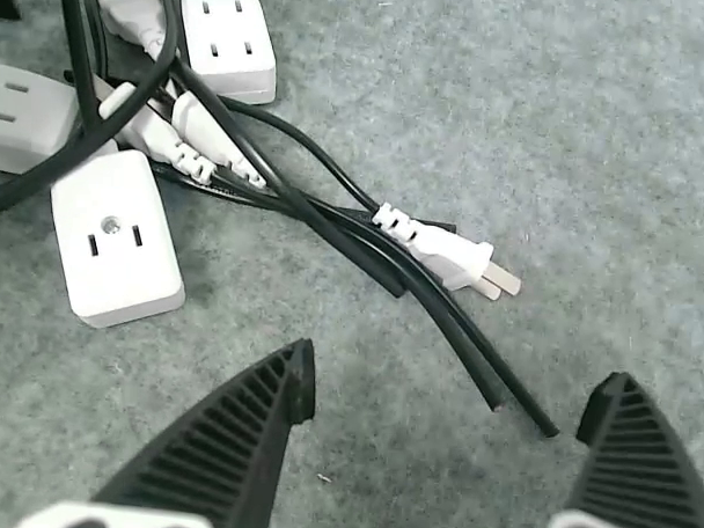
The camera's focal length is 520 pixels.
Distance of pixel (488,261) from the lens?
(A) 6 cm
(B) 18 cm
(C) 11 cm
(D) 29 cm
B
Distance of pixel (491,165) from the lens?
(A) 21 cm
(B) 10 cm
A
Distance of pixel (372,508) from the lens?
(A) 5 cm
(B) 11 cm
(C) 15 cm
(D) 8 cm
C
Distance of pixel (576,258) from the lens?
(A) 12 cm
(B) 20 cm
B
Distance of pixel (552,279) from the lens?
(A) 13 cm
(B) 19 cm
B
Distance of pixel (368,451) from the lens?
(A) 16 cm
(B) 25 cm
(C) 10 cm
A
